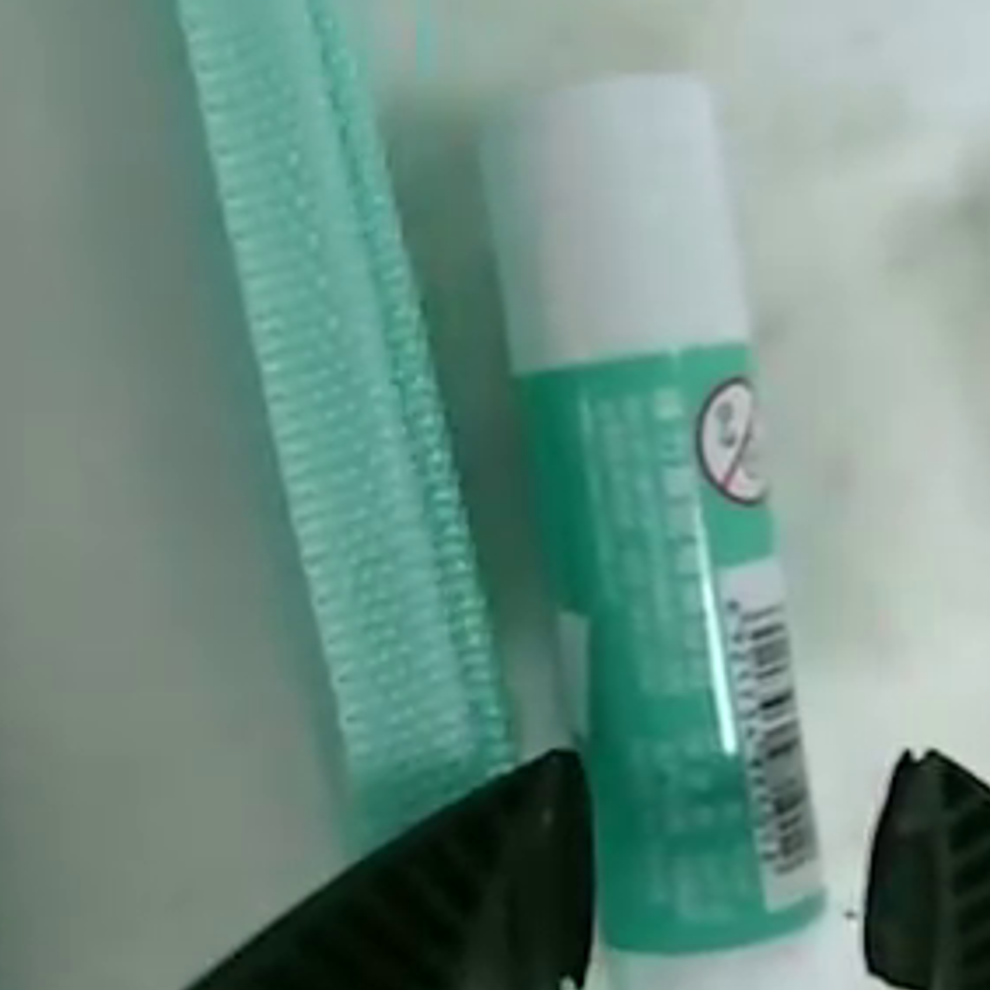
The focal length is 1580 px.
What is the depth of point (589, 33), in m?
0.152
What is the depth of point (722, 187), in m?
0.143
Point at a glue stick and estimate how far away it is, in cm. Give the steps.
Position in the image: (659, 547)
Edge pixels: (554, 604), (782, 569)
Apparent size = sqrt((782 - 554)^2 + (604 - 569)^2) = 231 px
Actual size ≈ 2.1 cm
Depth = focal length * actual size / apparent size = 1580 * 2.1 / 231 = 14.4 cm
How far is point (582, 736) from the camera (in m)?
0.143
